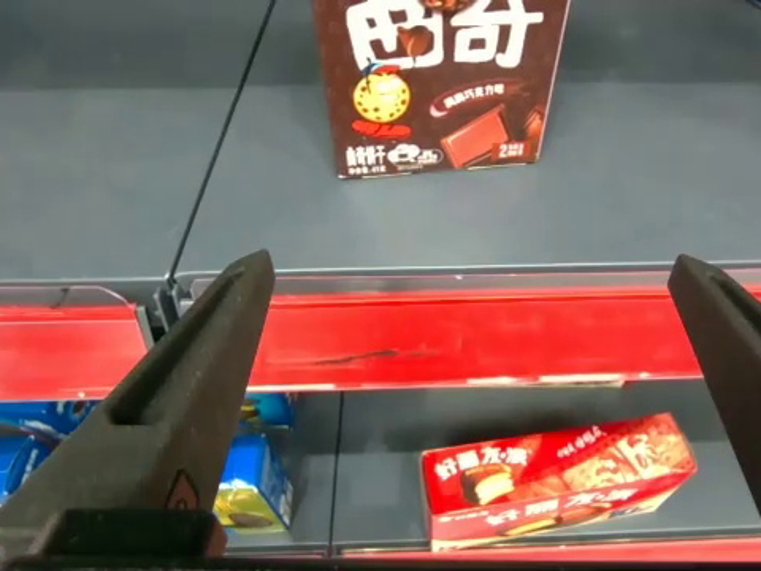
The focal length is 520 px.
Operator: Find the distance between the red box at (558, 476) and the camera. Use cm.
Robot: 46.2
